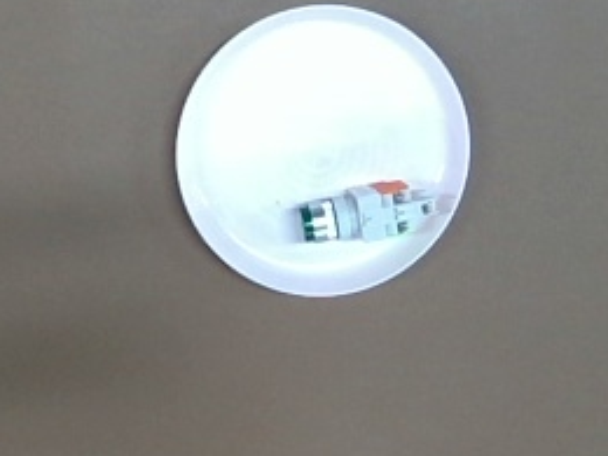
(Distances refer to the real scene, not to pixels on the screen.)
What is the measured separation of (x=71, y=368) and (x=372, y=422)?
8.27 inches

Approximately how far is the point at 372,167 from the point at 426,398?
0.540 feet

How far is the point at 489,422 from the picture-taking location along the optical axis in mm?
648

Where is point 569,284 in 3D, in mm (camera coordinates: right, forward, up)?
(172, 637, -37)

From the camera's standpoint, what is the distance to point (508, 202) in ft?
2.037

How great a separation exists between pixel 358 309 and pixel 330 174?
0.310 ft

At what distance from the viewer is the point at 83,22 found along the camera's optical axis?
0.562 meters

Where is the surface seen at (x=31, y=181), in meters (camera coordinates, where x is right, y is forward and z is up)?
(-0.179, 0.576, 0.031)

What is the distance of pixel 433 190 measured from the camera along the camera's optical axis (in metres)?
0.605

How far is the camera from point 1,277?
584 mm

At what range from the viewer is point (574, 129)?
0.618m

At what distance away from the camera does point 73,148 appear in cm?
57.6

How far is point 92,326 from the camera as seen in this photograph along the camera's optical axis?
0.599 metres

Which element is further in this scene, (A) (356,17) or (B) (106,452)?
(B) (106,452)

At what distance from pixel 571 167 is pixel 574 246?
0.174 feet

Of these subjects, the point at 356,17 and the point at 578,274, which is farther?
the point at 578,274

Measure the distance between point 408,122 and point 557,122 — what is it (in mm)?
97

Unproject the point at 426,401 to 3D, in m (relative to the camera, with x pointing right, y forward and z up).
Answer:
(0.081, 0.640, -0.118)

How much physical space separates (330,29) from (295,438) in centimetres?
27.6

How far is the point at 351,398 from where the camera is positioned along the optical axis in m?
0.633
